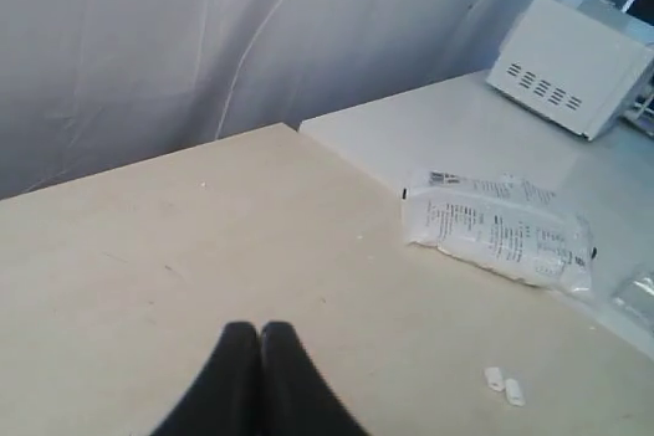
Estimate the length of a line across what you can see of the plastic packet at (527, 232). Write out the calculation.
Actual span: about 28.9 cm
Opposite edges: (404, 189), (595, 257)
Span in the image = sqrt((595 - 404)^2 + (257 - 189)^2) = 203 px
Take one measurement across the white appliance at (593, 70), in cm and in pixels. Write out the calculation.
Actual span: about 32.8 cm
Opposite edges: (512, 26), (639, 95)
Span in the image = sqrt((639 - 512)^2 + (95 - 26)^2) = 145 px
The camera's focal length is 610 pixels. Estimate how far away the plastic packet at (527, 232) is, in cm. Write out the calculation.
Depth = focal length * actual span / span in the image = 610 * 28.9 / 203 = 86.8 cm
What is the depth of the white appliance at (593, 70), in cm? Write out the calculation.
Depth = focal length * actual span / span in the image = 610 * 32.8 / 145 = 138.0 cm
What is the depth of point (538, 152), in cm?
134.9
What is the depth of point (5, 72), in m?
0.723
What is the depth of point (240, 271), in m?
0.703
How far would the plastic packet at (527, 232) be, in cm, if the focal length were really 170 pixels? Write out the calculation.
Depth = focal length * actual span / span in the image = 170 * 28.9 / 203 = 24.2 cm
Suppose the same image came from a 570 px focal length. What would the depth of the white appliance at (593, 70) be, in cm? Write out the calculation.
Depth = focal length * actual span / span in the image = 570 * 32.8 / 145 = 128.9 cm
